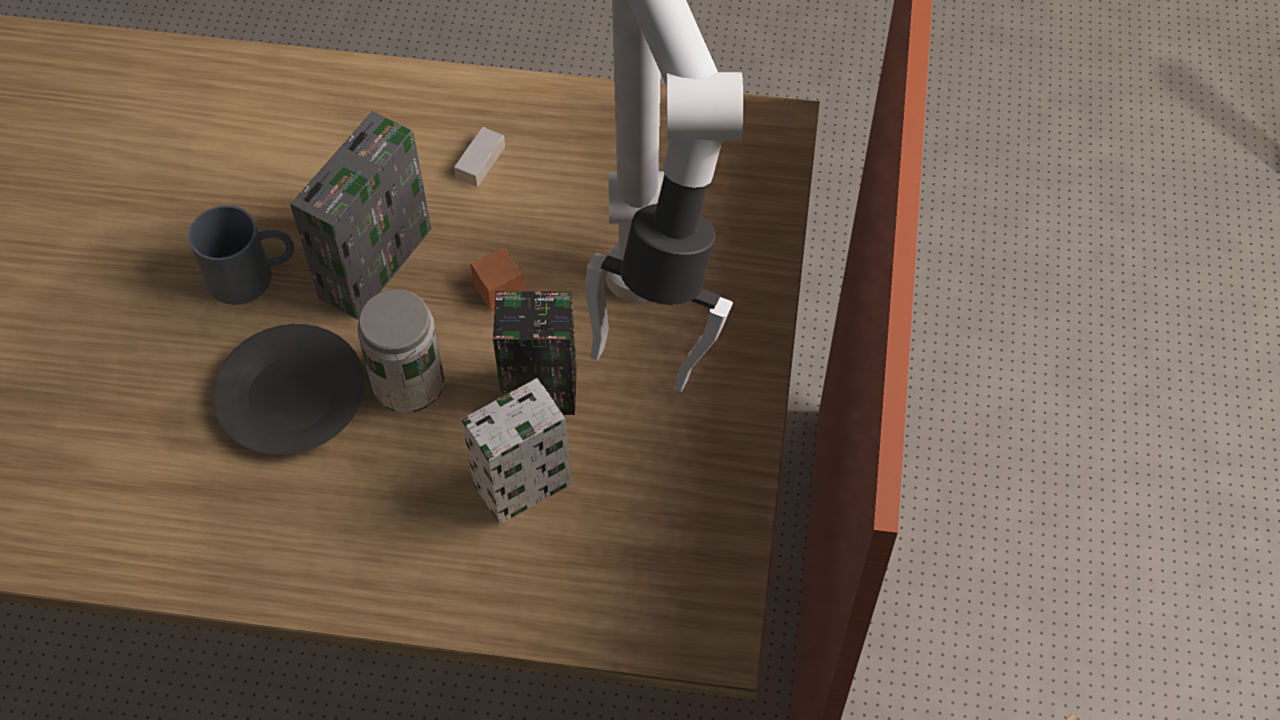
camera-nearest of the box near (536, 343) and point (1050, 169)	the box near (536, 343)
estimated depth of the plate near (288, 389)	198 cm
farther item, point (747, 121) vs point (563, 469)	point (747, 121)
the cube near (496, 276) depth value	201 cm
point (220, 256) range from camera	207 cm
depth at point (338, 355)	199 cm
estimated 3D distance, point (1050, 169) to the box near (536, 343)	167 cm
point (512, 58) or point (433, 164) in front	point (433, 164)
